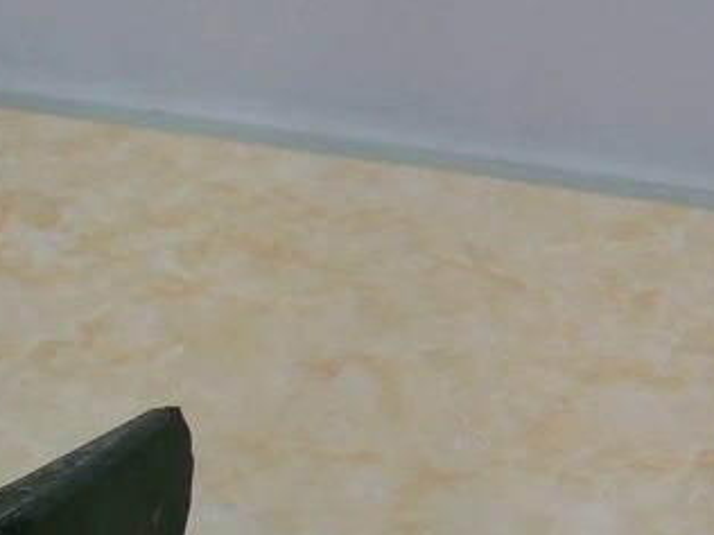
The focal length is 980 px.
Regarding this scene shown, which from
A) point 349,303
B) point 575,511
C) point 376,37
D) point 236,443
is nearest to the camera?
point 575,511

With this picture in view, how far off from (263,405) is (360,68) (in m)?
0.228

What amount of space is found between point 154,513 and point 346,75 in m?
0.517

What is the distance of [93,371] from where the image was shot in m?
0.535

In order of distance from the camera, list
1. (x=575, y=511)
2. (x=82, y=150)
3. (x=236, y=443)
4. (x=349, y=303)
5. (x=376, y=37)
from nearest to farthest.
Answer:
(x=575, y=511), (x=236, y=443), (x=349, y=303), (x=376, y=37), (x=82, y=150)

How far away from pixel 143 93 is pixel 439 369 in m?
0.296

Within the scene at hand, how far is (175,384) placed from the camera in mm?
526

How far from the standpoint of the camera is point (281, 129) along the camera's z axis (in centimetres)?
66.3

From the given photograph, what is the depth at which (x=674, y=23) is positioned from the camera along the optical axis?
0.535m

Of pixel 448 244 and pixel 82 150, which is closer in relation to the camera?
pixel 448 244

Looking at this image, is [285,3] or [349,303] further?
[285,3]

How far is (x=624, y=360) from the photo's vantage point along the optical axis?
51.6 cm

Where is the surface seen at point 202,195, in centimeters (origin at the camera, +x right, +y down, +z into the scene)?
(-9.1, -4.3, 61.5)

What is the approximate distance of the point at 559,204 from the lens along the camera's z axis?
59.3 cm

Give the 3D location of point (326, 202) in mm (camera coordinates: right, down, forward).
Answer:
(-16, -39, 606)

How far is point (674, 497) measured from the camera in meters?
0.461

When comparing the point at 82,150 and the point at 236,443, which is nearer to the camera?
the point at 236,443

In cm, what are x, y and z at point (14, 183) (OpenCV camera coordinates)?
(-20.3, -5.0, 63.0)

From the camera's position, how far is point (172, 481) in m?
0.143

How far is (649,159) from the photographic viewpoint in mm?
609

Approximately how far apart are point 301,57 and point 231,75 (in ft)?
0.174

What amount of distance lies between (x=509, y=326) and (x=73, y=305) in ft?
0.787

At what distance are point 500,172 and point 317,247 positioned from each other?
13.0cm
